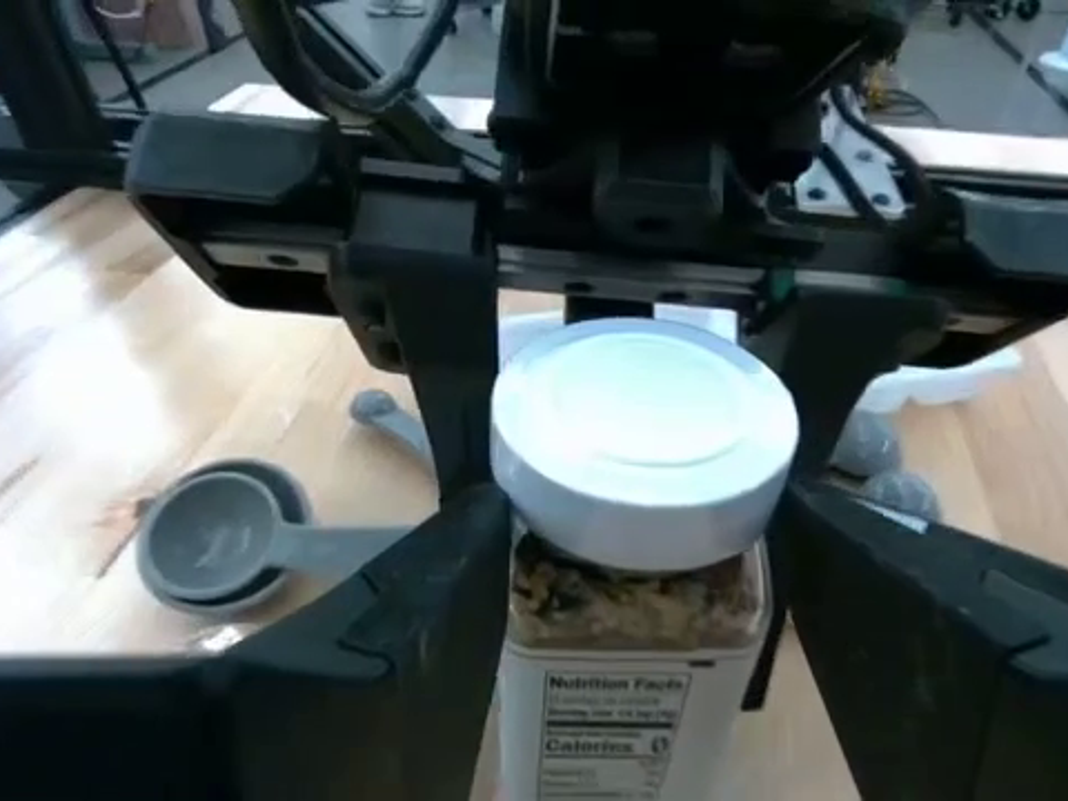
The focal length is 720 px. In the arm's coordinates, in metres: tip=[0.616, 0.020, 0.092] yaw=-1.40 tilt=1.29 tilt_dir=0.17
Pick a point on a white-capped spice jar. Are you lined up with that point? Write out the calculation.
White-capped spice jar: pixel (644, 446)
Going straight down, the gripper lands at: (648, 519)
Gap right in the picture ≈ -0.002 m
Gap up in the picture ≈ -0.002 m
Picture right, in the arm's axes = (cos(yaw), sin(yaw)) = (cos(-1.40), sin(-1.40)) = (0.170, -0.985)
Picture up, in the arm's axes = (-sin(yaw), cos(yaw)) = (0.985, 0.170)
Move = gap right × picture right + gap up × picture up = -0.002 × (0.170, -0.985) + (-0.002) × (0.985, 0.170) = (-0.002, 0.002) m
Target = tip + move = (0.616, 0.020) + (-0.002, 0.002) = (0.614, 0.022) m
Distance to move = √((-0.002)² + 0.002²) = 0.003 m
Lined up (within 0.02 m)? 0.003 < 0.02, so yes
